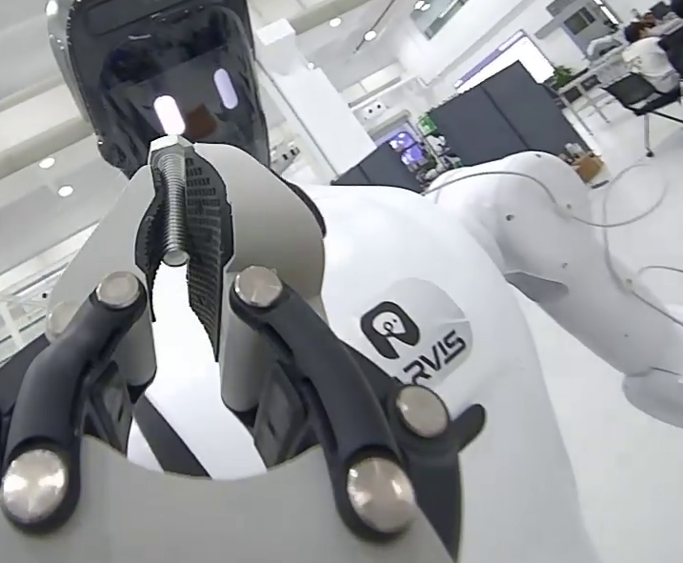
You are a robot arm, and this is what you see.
camera-to-spot at column 465, row 35 distance (m) = 5.80
the spot at column 429, row 55 camera distance (m) = 5.94
the spot at column 664, row 235 camera distance (m) = 2.81
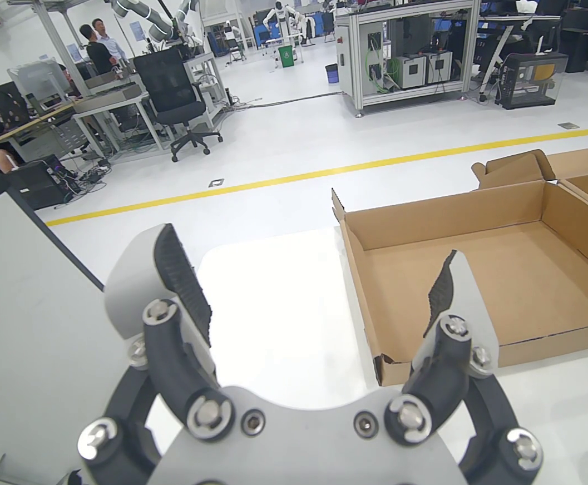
camera-to-spot at column 275, row 214 distance (m) = 1.85
the spot at column 209, row 245 camera distance (m) = 1.76
the spot at column 415, row 135 camera distance (m) = 2.31
